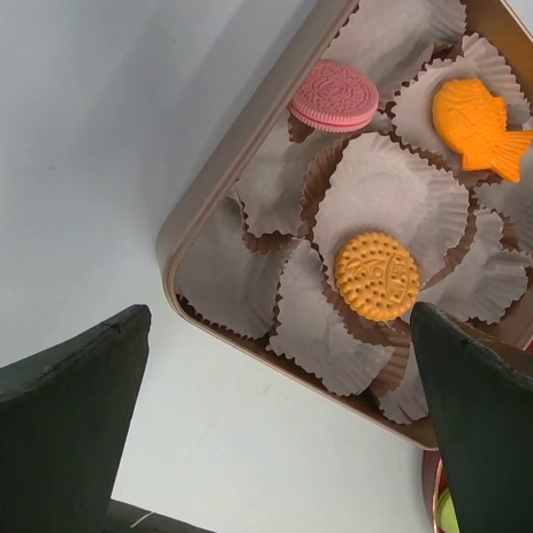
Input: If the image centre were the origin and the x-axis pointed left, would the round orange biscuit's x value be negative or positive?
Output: negative
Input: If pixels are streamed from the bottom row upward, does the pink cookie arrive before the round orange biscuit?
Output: no
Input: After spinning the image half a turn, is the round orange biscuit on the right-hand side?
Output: no
